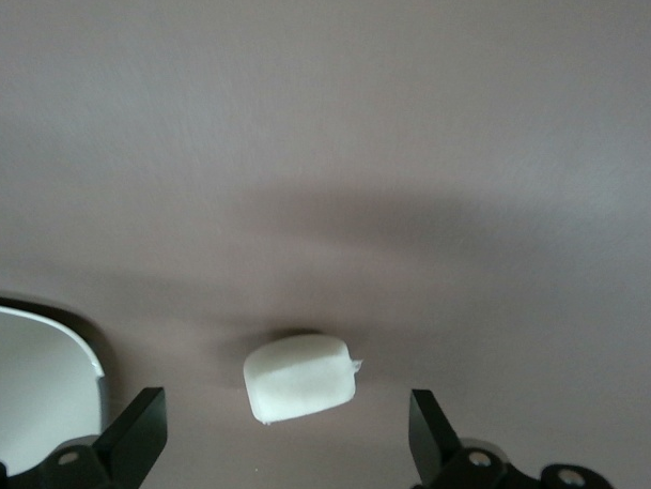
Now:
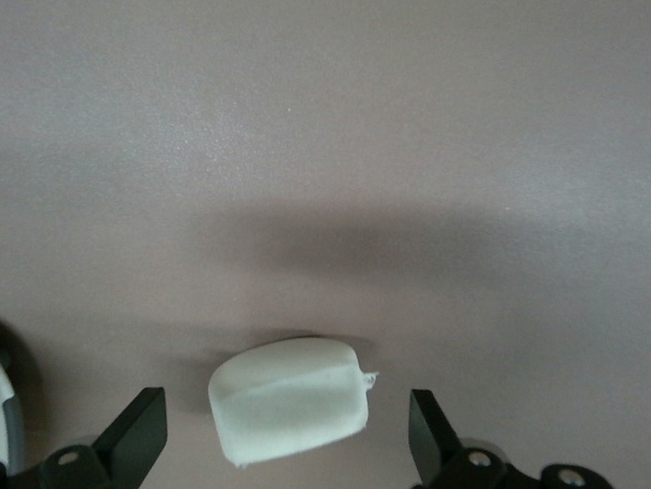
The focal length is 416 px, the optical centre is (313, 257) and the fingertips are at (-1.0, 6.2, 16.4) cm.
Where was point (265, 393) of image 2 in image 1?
[283, 374]
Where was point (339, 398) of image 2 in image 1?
[334, 378]
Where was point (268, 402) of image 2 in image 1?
[285, 380]
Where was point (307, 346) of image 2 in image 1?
[313, 340]
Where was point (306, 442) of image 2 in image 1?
[311, 407]
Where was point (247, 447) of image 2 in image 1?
[271, 411]
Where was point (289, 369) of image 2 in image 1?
[299, 357]
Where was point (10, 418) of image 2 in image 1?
[102, 390]
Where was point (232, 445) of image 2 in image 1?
[261, 410]
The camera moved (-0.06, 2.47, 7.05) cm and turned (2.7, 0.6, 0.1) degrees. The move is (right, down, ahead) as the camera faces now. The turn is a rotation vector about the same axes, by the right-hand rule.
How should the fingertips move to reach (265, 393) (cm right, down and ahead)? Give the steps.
Same point in image 1: (283, 374)
Lens distortion: small
Without the rotation = (283, 374) rotated by (-2.7, -0.6, -0.1) degrees = (278, 396)
Parallax in x = 278 − 265 = 13 px
Pixels from centre = 278 − 313 = -35 px
Depth = (focal length × move right − pixels from centre × move ahead) ÷ parallax = (416 × (-0.06) − (-35) × 7.05) ÷ 13 = (-24.96 − (-246.75)) ÷ 13 = 221.79 ÷ 13 = 17.1 cm
Right of the camera = (x − centre x) × depth ÷ focal length = (265 − 313) × 17.1 ÷ 416 = -2.0 cm
Down from the camera = (y − centre y) × depth ÷ focal length = (393 − 257) × 17.1 ÷ 416 = 5.6 cm
Offset = (right, down, depth) − fingertips = (-2.0, 5.6, 17.1) − (-1.0, 6.2, 16.4) = (-1.0, -0.6, 0.7) cm
Between the fingers? maybe
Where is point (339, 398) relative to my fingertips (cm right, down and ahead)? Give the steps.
Same point in image 1: (334, 378)
Lens distortion: small
Without the rotation = (334, 378) rotated by (-2.7, -0.6, -0.1) degrees = (330, 399)
Parallax in x = 330 − 339 = -9 px, too small to triangulate
Depth ≈ 16.9 cm
Right of the camera = (x − centre x) × depth ÷ focal length = (339 − 313) × 16.9 ÷ 416 = 1.1 cm
Down from the camera = (y − centre y) × depth ÷ focal length = (398 − 257) × 16.9 ÷ 416 = 5.7 cm
Offset = (right, down, depth) − fingertips = (1.1, 5.7, 16.9) − (-1.0, 6.2, 16.4) = (2.1, -0.5, 0.5) cm
Between the fingers? maybe
